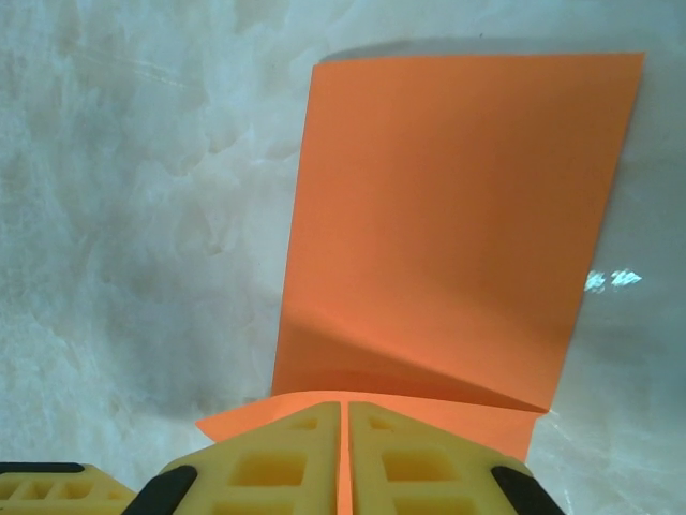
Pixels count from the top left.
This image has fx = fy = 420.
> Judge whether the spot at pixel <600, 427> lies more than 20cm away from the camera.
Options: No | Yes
No
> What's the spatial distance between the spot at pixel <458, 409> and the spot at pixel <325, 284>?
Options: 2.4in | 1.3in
2.4in
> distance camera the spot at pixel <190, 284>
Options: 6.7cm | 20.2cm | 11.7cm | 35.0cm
20.2cm
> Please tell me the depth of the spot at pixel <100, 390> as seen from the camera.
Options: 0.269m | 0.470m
0.269m
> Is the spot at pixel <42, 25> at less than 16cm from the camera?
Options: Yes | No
No
